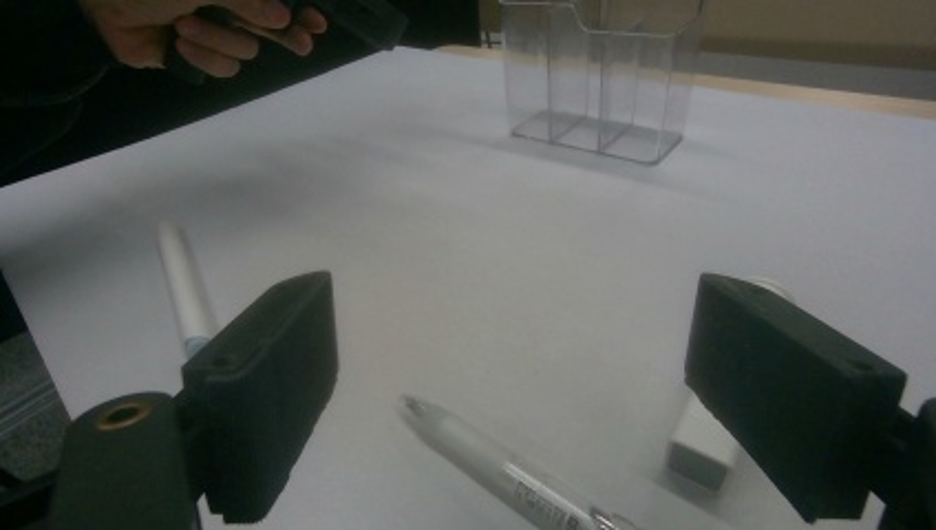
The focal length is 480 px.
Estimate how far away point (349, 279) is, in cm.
27.5
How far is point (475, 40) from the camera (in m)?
1.430
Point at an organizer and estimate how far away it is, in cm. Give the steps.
Pixel: (599, 54)
Edges: (506, 81), (692, 81)
Size in the image = 692 − 506 = 186 px
Real size ≈ 13.2 cm
Distance from the camera = focal length × real size / size in the image = 480 × 13.2 / 186 = 34.1 cm
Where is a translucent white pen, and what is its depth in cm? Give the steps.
Pixel: (517, 482)
Edges: (499, 495), (521, 459)
Size in the image = √((521 − 499)² + (495 − 459)²) = 42 px
Real size ≈ 1.5 cm
Distance from the camera = focal length × real size / size in the image = 480 × 1.5 / 42 = 17.1 cm
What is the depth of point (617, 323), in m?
0.226
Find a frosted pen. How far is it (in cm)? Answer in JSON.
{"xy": [186, 288], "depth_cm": 27.9}
